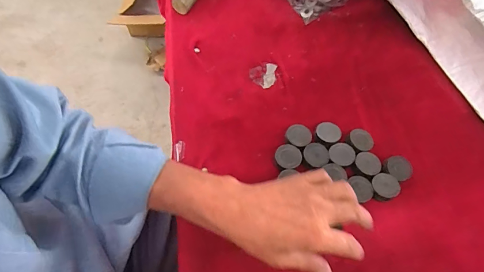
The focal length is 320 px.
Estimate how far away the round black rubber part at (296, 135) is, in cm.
42.9
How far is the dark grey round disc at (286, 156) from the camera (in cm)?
41.4
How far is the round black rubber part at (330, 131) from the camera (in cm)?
43.4
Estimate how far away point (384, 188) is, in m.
0.398
